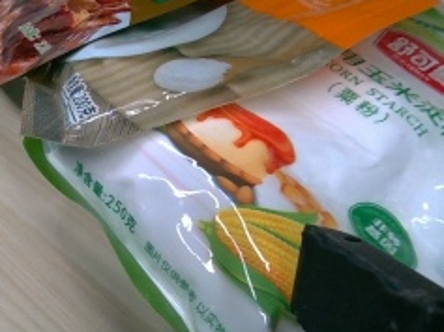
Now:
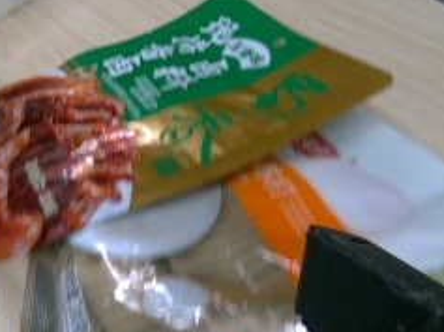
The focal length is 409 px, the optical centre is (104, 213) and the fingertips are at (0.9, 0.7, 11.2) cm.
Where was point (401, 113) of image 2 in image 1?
out of view
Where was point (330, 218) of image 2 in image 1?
out of view
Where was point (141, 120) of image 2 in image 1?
out of view
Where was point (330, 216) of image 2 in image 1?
out of view
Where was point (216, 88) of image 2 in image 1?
out of view
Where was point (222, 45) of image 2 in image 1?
out of view
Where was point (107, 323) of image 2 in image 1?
[117, 100]
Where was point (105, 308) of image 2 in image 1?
[113, 91]
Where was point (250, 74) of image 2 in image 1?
out of view
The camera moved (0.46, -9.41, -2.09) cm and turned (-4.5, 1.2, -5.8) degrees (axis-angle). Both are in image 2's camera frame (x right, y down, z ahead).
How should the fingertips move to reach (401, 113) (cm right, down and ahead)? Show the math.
In image 1: out of view, so can't triangulate
Estimated depth ≈ 24.9 cm
Right of the camera ≈ 18.3 cm
Down from the camera ≈ -6.2 cm
Offset = (right, down, depth) − fingertips = (18.3, -6.2, 24.9) − (0.9, 0.7, 11.2) = (17.4, -6.9, 13.7) cm
Between the fingers? no
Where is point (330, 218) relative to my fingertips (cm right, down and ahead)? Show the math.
In image 1: out of view, so can't triangulate
Estimated depth ≈ 18.2 cm
Right of the camera = (x − centre x) × depth ÷ focal length = (330 − 104) × 18.2 ÷ 409 = 10.1 cm
Down from the camera = (y − centre y) × depth ÷ focal length = (218 − 213) × 18.2 ÷ 409 = 0.2 cm
Offset = (right, down, depth) − fingertips = (10.1, 0.2, 18.2) − (0.9, 0.7, 11.2) = (9.2, -0.5, 7.0) cm
Between the fingers? no
